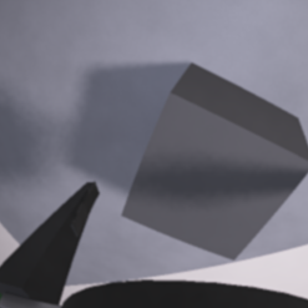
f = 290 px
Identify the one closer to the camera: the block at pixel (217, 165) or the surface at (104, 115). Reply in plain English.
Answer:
The block at pixel (217, 165), by the look of it.
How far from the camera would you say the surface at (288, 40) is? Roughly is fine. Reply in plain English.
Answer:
0.12 metres from the camera.
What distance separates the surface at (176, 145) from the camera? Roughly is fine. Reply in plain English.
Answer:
Looks like 0.12 metres.
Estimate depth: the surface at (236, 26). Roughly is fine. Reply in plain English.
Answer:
I'd estimate 0.13 metres.
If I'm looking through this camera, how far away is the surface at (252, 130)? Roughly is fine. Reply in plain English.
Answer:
Its depth is about 0.11 metres.
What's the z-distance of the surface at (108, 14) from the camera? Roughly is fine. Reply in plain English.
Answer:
The depth is 0.14 metres.
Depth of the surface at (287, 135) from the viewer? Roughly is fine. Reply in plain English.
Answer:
0.12 metres or so.
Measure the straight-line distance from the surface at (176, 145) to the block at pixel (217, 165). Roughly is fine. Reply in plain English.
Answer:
Somewhere around 0.02 metres.
